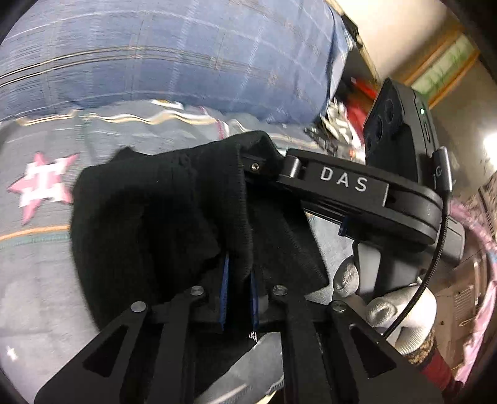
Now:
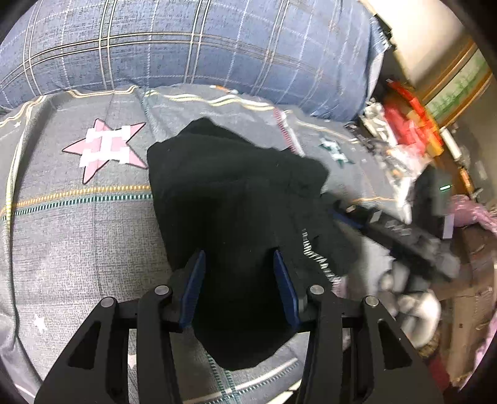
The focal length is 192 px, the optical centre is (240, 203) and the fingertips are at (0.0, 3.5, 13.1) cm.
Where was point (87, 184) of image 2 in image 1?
[27, 225]
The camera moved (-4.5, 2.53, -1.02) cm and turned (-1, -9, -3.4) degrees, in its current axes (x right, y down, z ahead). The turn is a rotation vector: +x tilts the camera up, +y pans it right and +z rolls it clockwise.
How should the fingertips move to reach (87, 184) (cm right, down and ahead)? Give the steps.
In image 1: (27, 225)
Lens distortion: too large to triangulate
Estimated depth ≈ 13.6 cm
Right of the camera ≈ -14.2 cm
Down from the camera ≈ -1.8 cm
From the fingertips = (right, down, depth) - fingertips = (-14.2, -1.8, 13.6) - (0.0, 3.5, 13.1) = (-14.2, -5.3, 0.5) cm
Would the fingertips close on that exact spot? no
